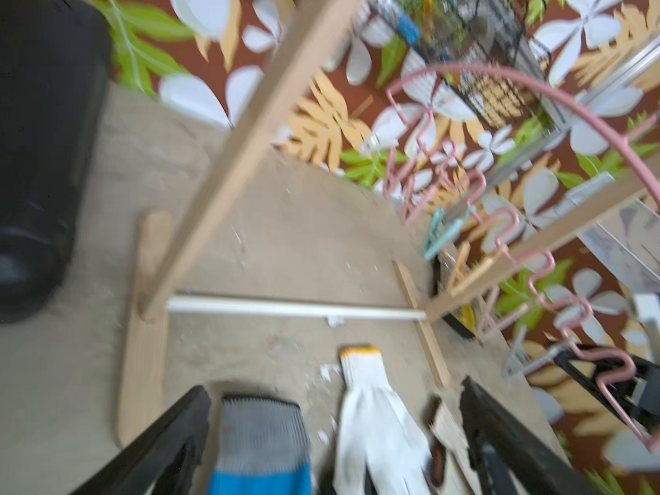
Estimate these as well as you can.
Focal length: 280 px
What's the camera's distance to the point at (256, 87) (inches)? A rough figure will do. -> 5 in.
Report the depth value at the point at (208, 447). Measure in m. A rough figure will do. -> 0.24 m.
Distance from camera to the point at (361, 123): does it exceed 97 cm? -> No.
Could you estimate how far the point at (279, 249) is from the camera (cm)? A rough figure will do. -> 41 cm.
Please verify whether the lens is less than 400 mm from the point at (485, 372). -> No.
